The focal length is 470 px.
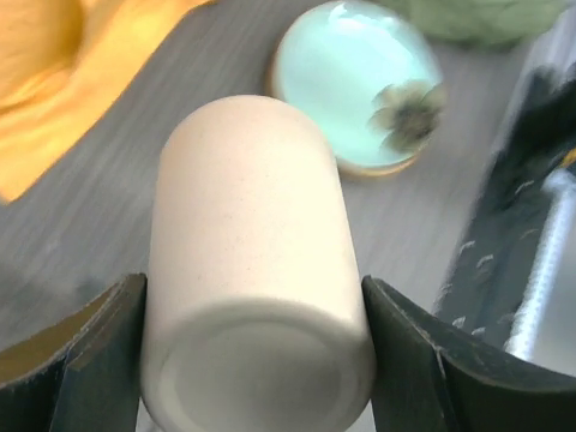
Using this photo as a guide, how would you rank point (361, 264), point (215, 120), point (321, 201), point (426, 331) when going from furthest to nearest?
point (361, 264) > point (215, 120) > point (321, 201) > point (426, 331)

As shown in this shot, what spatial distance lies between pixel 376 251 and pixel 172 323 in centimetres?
43.0

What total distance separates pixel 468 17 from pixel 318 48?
0.214 meters

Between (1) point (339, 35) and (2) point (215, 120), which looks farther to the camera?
(1) point (339, 35)

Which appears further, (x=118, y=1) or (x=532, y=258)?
(x=532, y=258)

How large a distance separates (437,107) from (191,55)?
11.03 inches

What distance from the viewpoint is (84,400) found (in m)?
0.085

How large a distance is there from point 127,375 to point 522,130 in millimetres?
625

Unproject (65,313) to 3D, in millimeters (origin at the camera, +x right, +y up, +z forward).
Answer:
(-196, -86, 402)

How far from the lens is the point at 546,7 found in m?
0.624

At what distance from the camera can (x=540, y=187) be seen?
612 mm

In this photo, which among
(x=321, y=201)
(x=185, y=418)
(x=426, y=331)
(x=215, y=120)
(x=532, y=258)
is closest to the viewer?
(x=426, y=331)

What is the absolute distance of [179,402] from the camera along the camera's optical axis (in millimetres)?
116

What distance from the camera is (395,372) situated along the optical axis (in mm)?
106

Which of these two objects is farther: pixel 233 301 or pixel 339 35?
pixel 339 35

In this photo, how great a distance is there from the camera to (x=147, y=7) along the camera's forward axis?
470 millimetres

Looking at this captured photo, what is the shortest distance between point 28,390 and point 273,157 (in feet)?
0.321

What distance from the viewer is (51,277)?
405 millimetres

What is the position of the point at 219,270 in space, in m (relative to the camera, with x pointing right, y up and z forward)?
(-0.017, -0.013, 0.112)

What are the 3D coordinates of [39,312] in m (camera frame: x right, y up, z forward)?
(-0.216, -0.084, 0.395)

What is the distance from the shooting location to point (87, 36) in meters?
0.393

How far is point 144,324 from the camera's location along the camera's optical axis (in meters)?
0.120

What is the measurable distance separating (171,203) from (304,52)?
41.5cm
